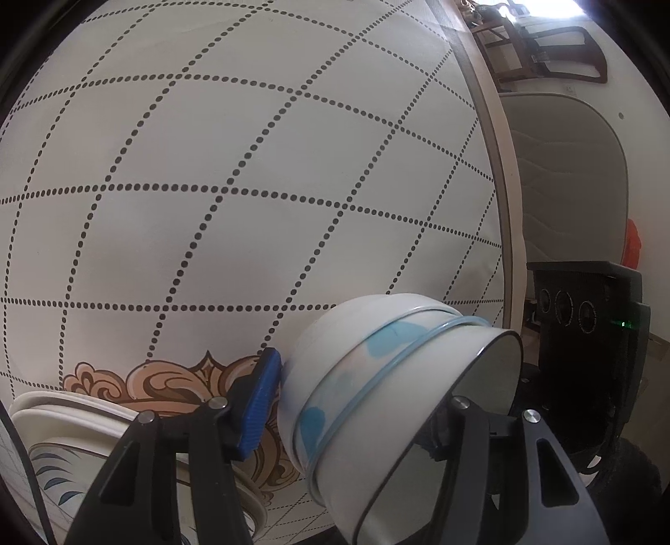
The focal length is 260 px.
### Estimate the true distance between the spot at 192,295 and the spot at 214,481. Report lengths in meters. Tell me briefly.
I'd say 0.088 metres.

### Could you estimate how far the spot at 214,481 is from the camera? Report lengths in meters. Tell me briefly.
About 0.044 metres from the camera.

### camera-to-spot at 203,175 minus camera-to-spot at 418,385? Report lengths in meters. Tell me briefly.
Roughly 0.027 metres farther from the camera.

